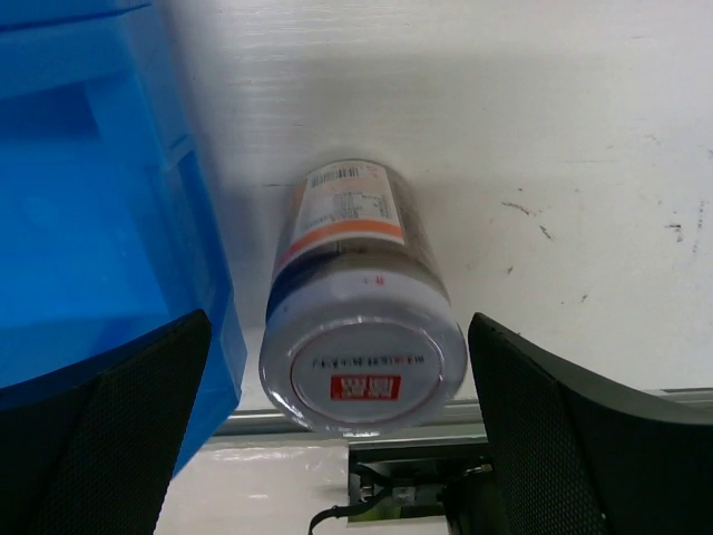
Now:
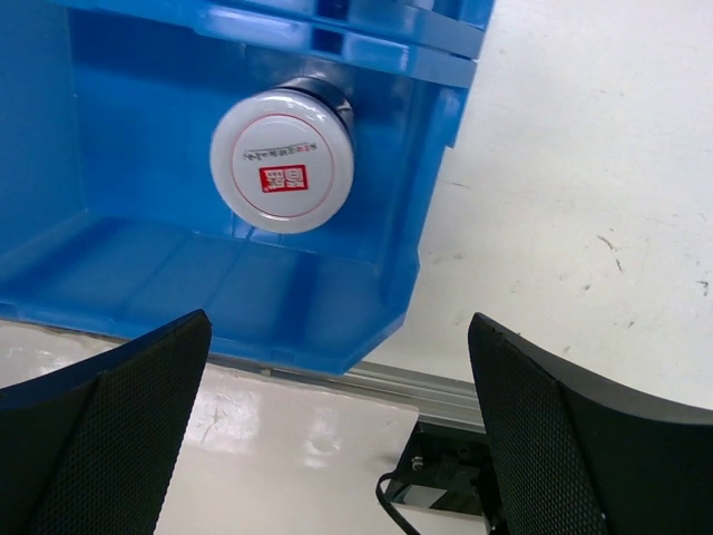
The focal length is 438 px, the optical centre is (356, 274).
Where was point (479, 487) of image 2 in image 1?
[444, 501]
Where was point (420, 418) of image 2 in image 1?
[351, 447]
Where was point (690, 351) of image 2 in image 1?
[672, 311]
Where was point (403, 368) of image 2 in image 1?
hidden
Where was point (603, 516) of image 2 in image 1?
on the gripper
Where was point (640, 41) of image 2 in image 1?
out of view
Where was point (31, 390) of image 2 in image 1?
on the gripper
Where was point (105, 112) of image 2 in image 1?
out of view
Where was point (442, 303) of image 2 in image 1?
hidden
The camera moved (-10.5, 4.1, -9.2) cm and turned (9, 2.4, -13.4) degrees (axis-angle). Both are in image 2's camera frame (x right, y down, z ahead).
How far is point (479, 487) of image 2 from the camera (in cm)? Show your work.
Same point in image 1: (444, 501)
Lens distortion: small
Corrected for the turn = (444, 501) rotated by (-9, -2.4, 13.4) degrees = (365, 609)
Parallax in y = 609 - 487 = 122 px
Pixels from centre = 609 - 274 = 335 px
Depth = (focal length * move down - pixels from centre * move ahead) / parallax = (438 * 4.1 - 335 * (-9.2)) / 122 = (1795.8 - (-3082)) / 122 = 4877.8 / 122 = 40.0 cm
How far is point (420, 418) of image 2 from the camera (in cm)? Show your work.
Same point in image 1: (351, 447)
Lens distortion: small
Corrected for the turn = (351, 447) rotated by (-9, -2.4, 13.4) degrees = (280, 524)
Parallax in x = 280 - 420 = -140 px
Pixels from centre = 280 - 356 = -76 px
Depth = (focal length * move right - pixels from centre * move ahead) / parallax = (438 * (-10.5) - (-76) * (-9.2)) / (-140) = (-4599 - 699.2) / (-140) = -5298.2 / (-140) = 37.8 cm
